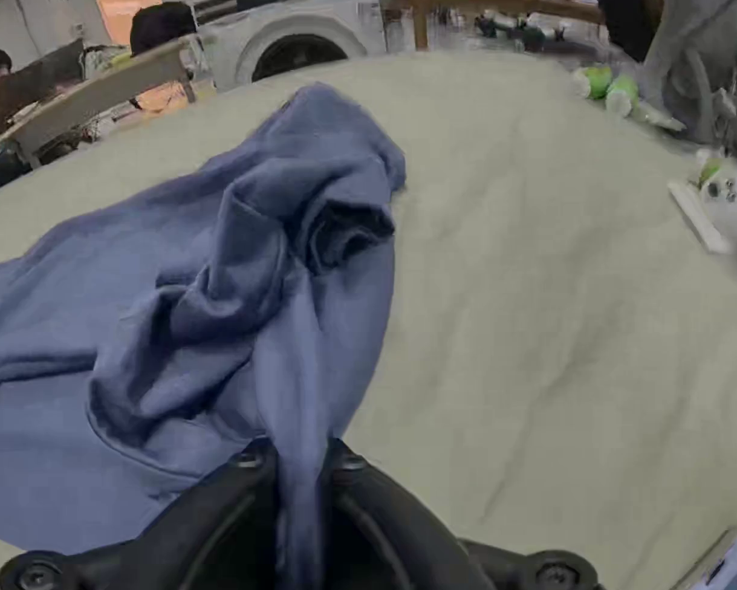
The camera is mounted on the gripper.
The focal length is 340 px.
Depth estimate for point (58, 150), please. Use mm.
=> 999 millimetres
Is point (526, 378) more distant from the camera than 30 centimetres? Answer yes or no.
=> no
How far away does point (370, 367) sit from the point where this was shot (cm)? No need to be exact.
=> 15 centimetres
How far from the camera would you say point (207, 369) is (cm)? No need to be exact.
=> 13 centimetres
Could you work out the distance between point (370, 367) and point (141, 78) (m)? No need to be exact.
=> 1.17 metres
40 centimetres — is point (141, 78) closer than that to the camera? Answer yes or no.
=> no
